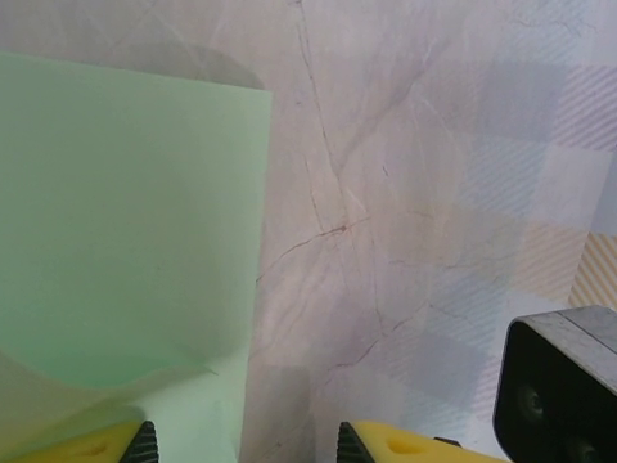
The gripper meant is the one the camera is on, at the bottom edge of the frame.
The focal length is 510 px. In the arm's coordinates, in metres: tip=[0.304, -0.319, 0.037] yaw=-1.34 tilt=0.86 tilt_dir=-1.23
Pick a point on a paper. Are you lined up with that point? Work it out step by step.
Paper: at (50, 219)
Spot straight below the gripper: (184, 410)
Error right in the picture ≈ -0.022 m
Error up in the picture ≈ 0.046 m
Picture right, in the arm's axes = (cos(yaw), sin(yaw)) = (cos(-1.34), sin(-1.34)) = (0.229, -0.973)
Picture up, in the arm's axes = (-sin(yaw), cos(yaw)) = (0.973, 0.229)
Move = error right × picture right + error up × picture up = -0.022 × (0.229, -0.973) + 0.046 × (0.973, 0.229) = (0.040, 0.032) m
New position = tip + move = (0.304, -0.319) + (0.040, 0.032) = (0.344, -0.287) m
Distance to move = √(0.040² + 0.032²) = 0.051 m
Lined up (within 0.02 m)? 0.051 ≥ 0.02, so no
